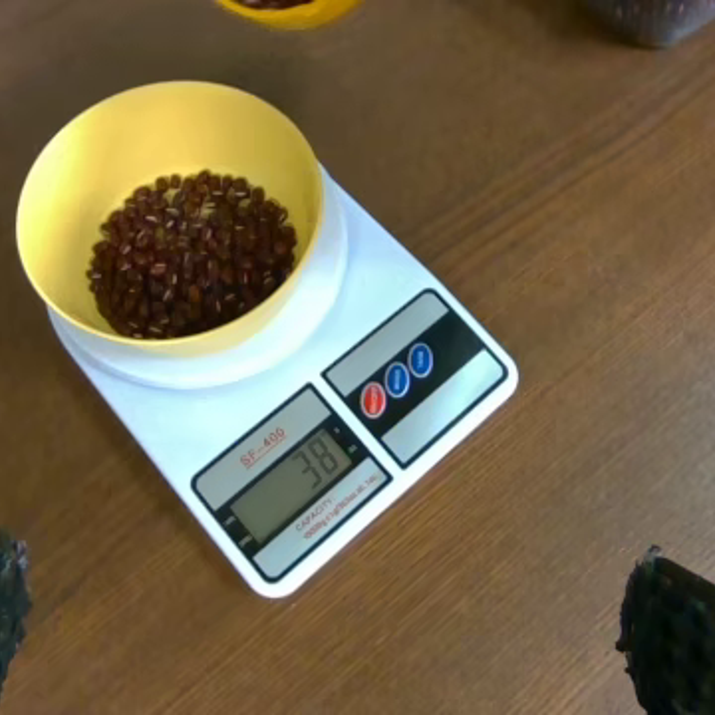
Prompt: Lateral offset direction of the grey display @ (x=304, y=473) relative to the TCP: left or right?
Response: Left.

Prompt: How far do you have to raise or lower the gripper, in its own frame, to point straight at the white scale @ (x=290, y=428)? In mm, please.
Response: 79 millimetres down.

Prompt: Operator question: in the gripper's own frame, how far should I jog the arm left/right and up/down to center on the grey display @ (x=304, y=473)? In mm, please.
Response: 13 millimetres left and 94 millimetres down.

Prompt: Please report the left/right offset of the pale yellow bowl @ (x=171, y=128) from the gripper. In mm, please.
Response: 73 millimetres left.

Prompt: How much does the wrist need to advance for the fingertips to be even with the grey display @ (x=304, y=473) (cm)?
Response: ~16 centimetres.

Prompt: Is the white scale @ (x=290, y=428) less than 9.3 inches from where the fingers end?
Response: Yes.

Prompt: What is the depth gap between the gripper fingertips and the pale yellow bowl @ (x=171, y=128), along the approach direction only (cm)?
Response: ~23 centimetres.

